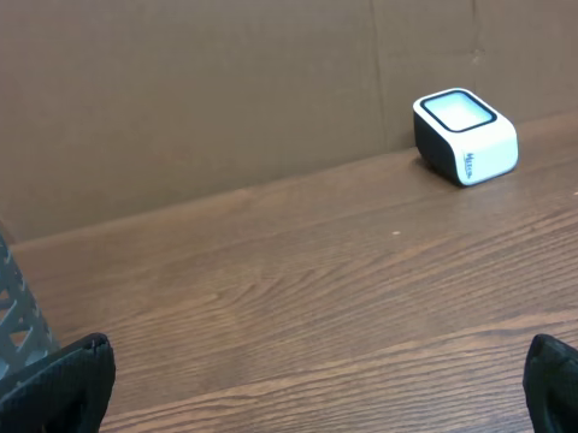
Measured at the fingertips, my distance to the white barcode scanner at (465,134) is 43.1 cm.
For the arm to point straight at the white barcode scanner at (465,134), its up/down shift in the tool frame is 4.2 cm down.
